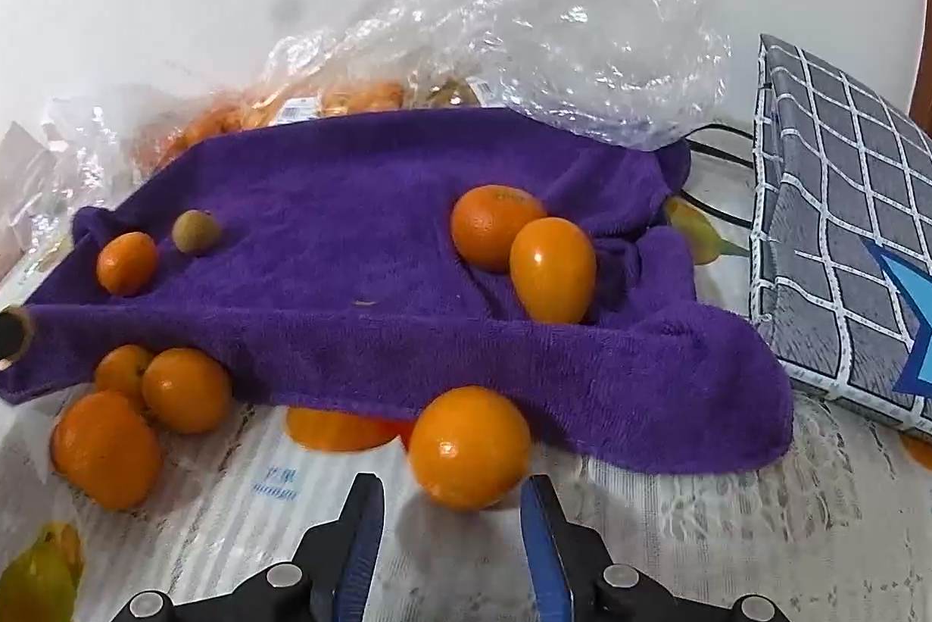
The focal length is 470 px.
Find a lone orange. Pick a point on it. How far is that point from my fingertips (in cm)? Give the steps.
Where the fingertips would meet: at (456, 496), depth ≈ 12.9 cm
Lone orange: at (469, 446), depth ≈ 11.6 cm
Forward = object depth - fingertip depth = 11.6 - 12.9 = -1.3 cm
Right of the fingertips ≈ 0.3 cm
Down from the fingertips ≈ -1.7 cm
Distance = √(forward² + right² + down²) = √((-1.3)² + 0.3² + (-1.7)²) = 2.2 cm
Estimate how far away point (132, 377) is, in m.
0.151
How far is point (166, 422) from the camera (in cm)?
15.1
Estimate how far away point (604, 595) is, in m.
0.071
